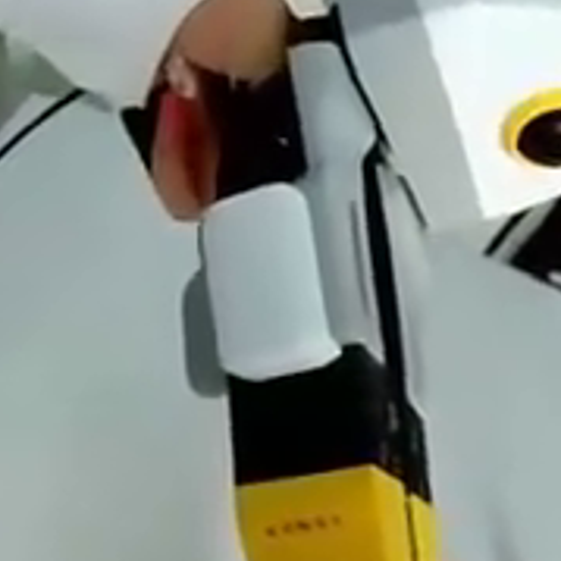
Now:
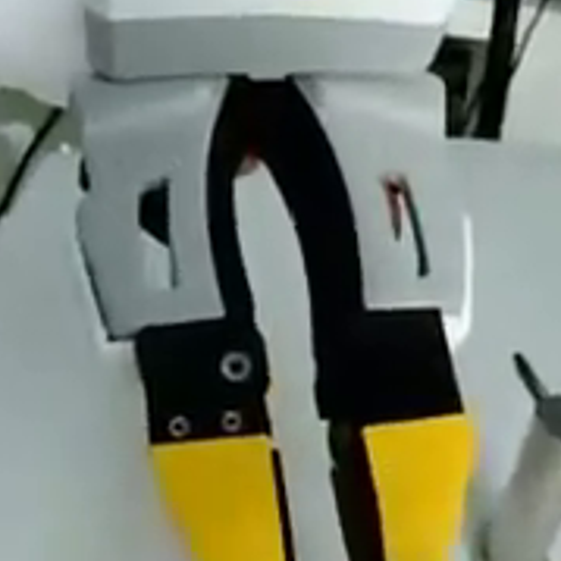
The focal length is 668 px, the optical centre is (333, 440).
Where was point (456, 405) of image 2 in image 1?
moved
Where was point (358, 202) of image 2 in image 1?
moved
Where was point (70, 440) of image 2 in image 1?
out of view
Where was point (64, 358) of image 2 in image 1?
out of view
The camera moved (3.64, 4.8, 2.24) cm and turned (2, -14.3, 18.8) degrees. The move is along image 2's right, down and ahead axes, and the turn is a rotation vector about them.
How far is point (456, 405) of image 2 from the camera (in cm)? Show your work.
Match in image 1: it moved, so can't triangulate
Estimated depth: about 11.9 cm
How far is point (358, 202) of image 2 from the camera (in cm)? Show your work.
Match in image 1: it moved, so can't triangulate
Estimated depth: about 12.9 cm
